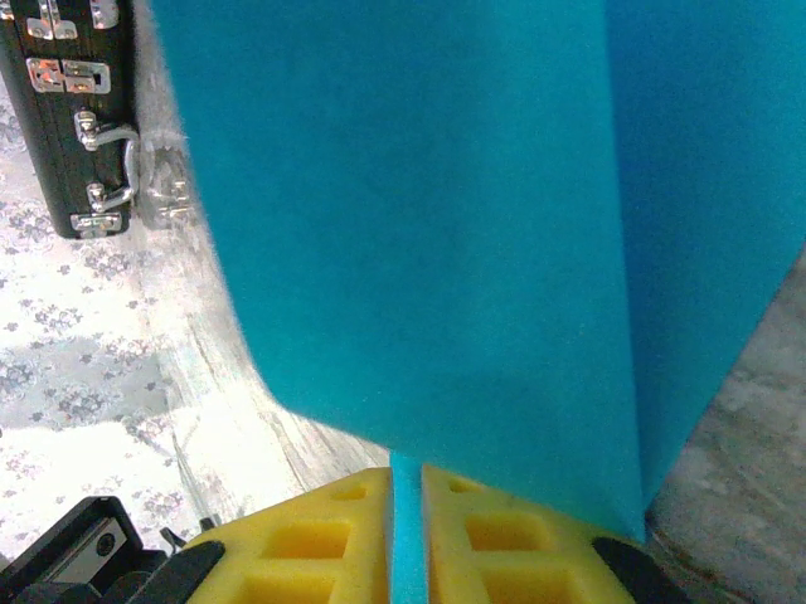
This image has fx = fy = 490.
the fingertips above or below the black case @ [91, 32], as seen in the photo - Below
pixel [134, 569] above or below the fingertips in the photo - Below
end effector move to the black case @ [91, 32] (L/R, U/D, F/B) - Left 178 millimetres / up 93 millimetres / forward 248 millimetres
